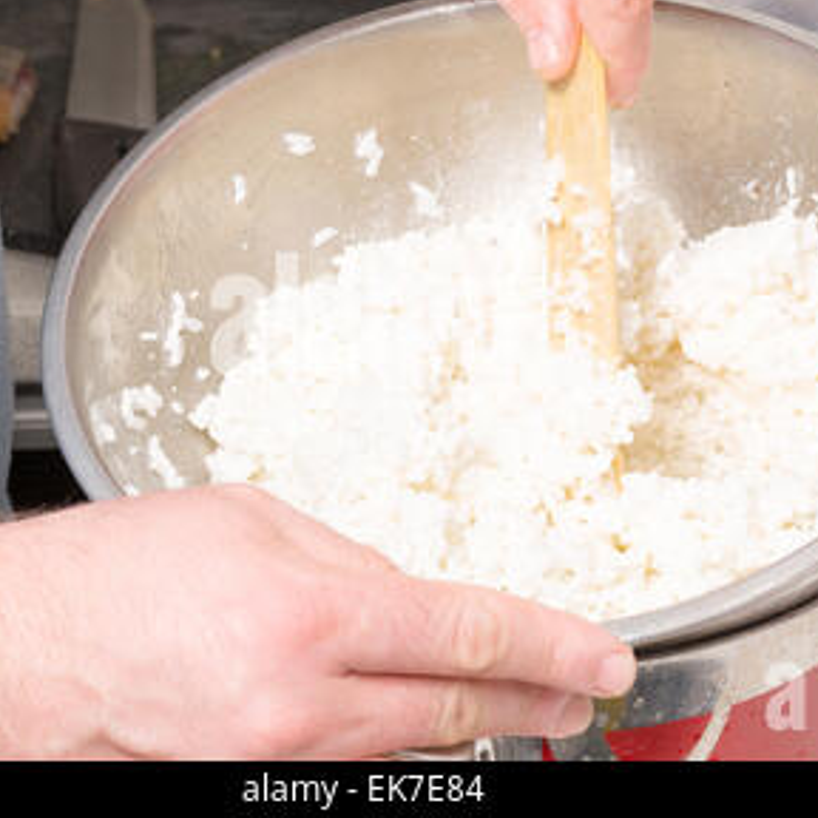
Give me the depth of the wooden spatula seen at (580, 214).
(1) 0.377 m
(2) 0.808 m
=> (2)
